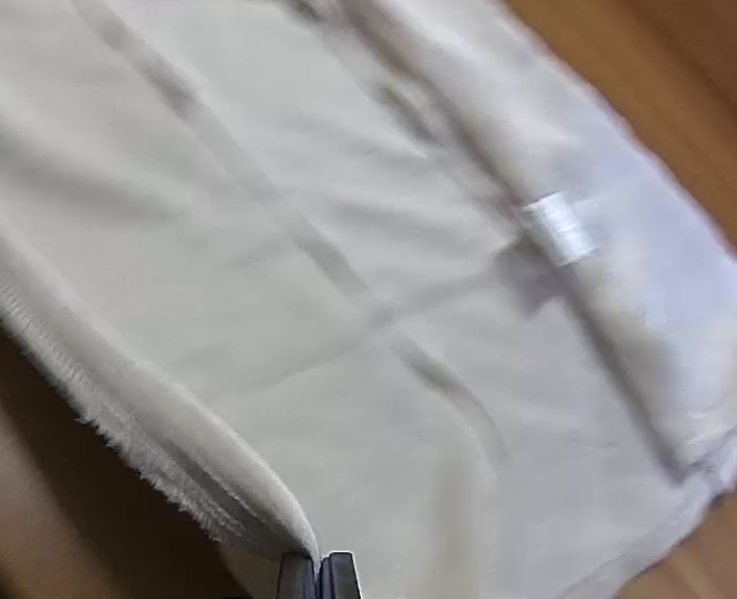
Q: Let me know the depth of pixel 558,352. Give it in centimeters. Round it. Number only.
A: 31
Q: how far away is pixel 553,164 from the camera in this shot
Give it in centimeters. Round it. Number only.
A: 36
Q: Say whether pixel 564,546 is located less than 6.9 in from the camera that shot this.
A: No
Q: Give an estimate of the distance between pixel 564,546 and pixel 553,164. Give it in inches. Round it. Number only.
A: 7
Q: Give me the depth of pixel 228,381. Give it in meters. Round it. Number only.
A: 0.24
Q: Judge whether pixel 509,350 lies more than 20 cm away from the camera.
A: Yes
